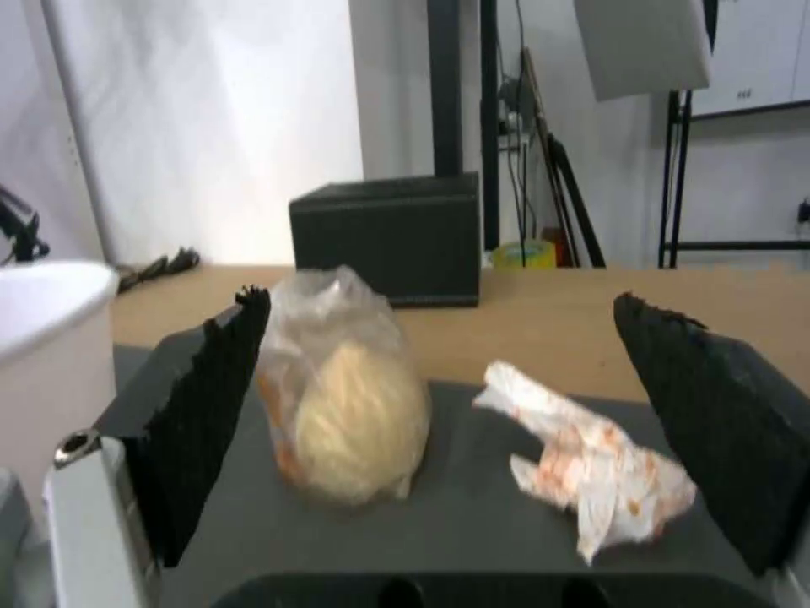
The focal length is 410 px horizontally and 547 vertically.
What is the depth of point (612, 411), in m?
0.261
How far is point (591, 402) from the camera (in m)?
0.272
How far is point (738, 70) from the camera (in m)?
2.000
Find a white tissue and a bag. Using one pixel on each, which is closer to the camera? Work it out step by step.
White tissue: pixel (623, 488), depth ≈ 17.7 cm
Bag: pixel (344, 393), depth ≈ 21.1 cm
Comparison: 17.7 < 21.1
Closer to the camera: white tissue
